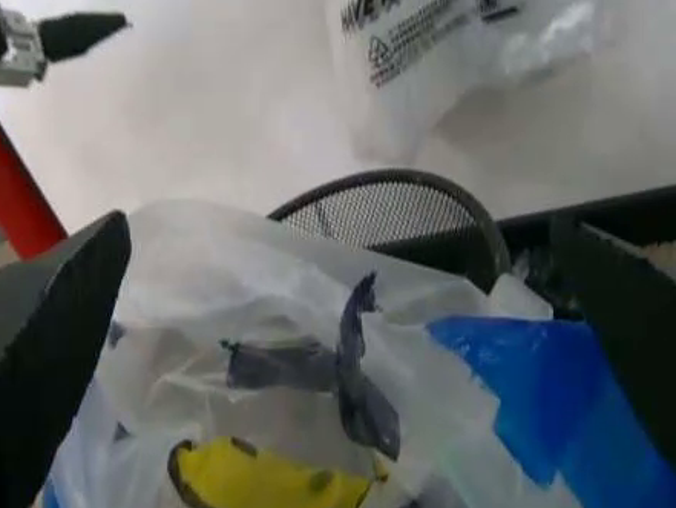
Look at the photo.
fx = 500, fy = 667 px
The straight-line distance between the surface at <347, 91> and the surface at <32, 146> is 64.7 cm.
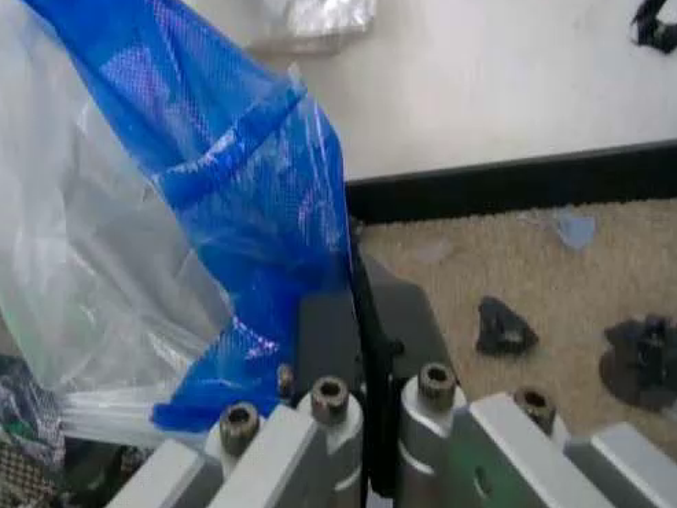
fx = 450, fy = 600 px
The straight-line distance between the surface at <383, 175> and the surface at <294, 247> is 46.7 cm.
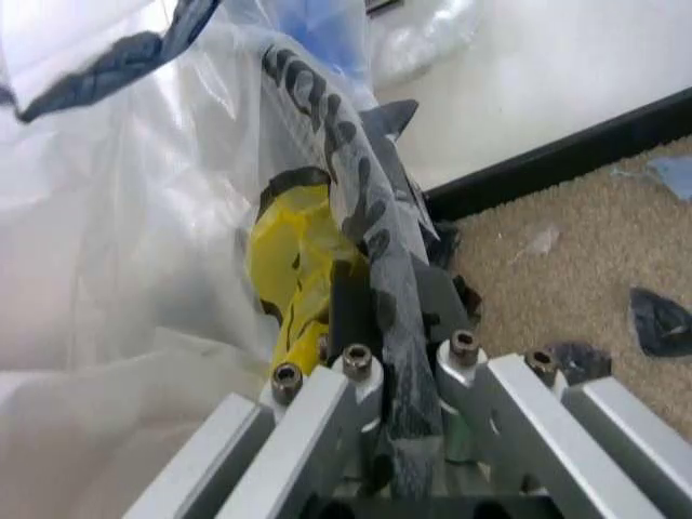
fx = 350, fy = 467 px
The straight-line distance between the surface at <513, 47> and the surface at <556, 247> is 18.1 cm.
